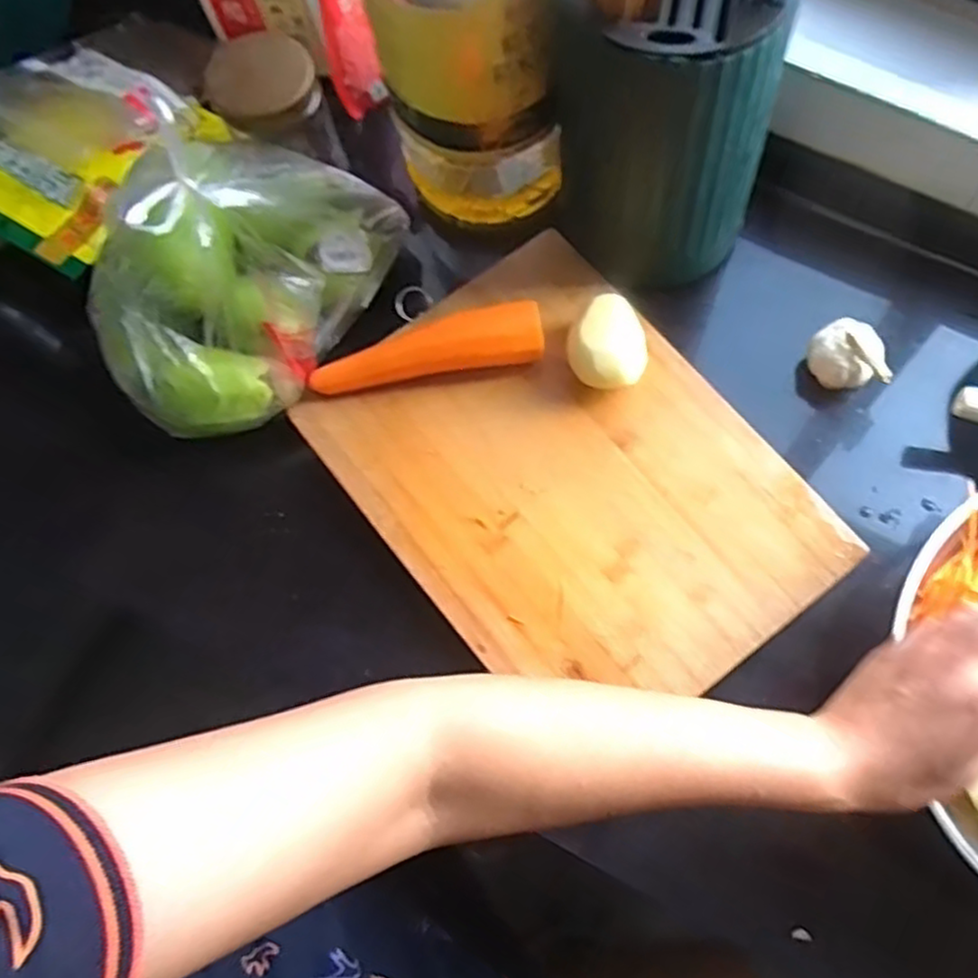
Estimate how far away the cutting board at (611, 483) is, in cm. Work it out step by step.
Endpoints: (436, 308), (735, 667)
Physical size: about 35.5 cm
Apparent size = sqrt((735 - 436)^2 + (667 - 308)^2) = 467 px
Focal length: about 720 px
Depth = focal length * physical size / apparent size = 720 * 35.5 / 467 = 54.7 cm
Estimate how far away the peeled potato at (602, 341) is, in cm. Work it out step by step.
Endpoints: (608, 292), (608, 391)
Physical size: about 7.7 cm
Apparent size = 391 - 292 = 99 px
Depth = focal length * physical size / apparent size = 720 * 7.7 / 99 = 56.0 cm
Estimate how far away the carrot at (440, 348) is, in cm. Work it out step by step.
Endpoints: (312, 372), (544, 331)
Physical size: about 18.5 cm
Apparent size = sqrt((544 - 312)^2 + (372 - 331)^2) = 236 px
Depth = focal length * physical size / apparent size = 720 * 18.5 / 236 = 56.4 cm
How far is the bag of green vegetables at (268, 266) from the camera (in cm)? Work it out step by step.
Endpoints: (331, 165), (150, 422)
Physical size: about 22.6 cm
Apparent size = sqrt((331 - 150)^2 + (422 - 165)^2) = 314 px
Depth = focal length * physical size / apparent size = 720 * 22.6 / 314 = 51.8 cm
